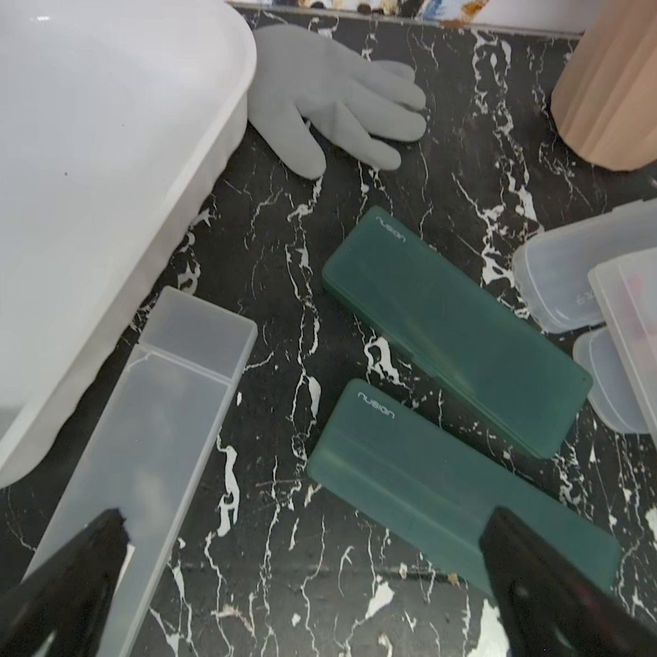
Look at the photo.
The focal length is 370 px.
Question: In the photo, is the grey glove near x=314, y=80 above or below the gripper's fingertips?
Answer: The grey glove near x=314, y=80 appears above the gripper's fingertips in the photo.

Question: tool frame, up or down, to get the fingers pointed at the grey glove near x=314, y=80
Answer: The gripper should go up.

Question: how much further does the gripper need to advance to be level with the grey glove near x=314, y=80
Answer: Estimated 29.1 cm.

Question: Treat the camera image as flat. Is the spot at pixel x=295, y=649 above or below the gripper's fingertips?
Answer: The spot at pixel x=295, y=649 appears below the gripper's fingertips in the camera image.

